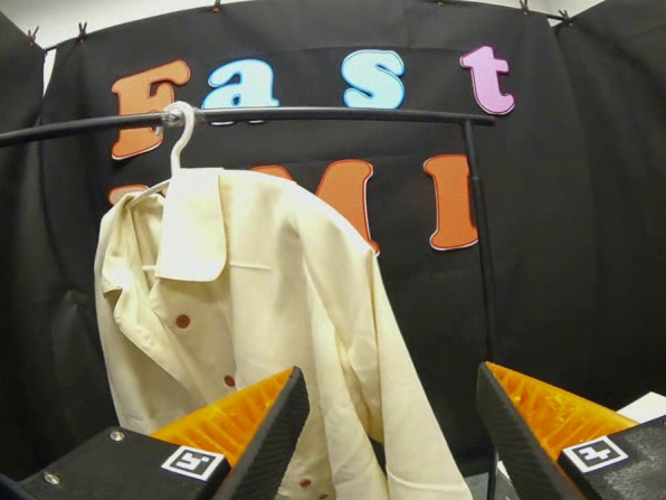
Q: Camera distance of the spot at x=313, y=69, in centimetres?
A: About 100.6 cm.
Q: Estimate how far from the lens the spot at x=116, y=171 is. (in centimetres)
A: Approximately 96.2 cm.
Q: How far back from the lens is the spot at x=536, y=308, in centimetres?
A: 104.1 cm or so.
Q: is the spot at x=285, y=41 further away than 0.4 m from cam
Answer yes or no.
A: Yes.
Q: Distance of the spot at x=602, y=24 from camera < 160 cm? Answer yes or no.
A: Yes.
